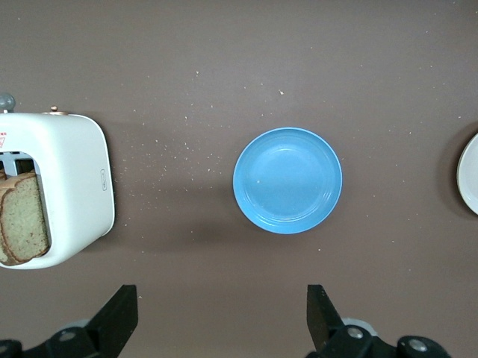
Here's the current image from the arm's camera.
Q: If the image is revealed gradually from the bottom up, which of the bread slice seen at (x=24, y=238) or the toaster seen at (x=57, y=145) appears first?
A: the bread slice
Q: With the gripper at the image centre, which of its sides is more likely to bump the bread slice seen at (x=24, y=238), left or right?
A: left
